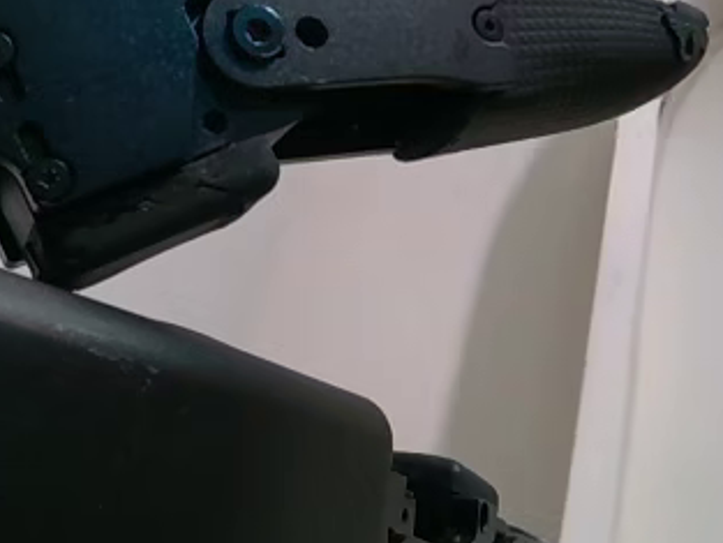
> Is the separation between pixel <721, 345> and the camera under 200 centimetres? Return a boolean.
True
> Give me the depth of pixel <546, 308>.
97.9 centimetres
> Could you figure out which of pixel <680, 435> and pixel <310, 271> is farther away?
Pixel <310, 271>
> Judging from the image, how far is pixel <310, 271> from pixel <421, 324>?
14.0 centimetres
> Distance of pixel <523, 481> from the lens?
88.4 centimetres
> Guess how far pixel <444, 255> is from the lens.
103.0 centimetres
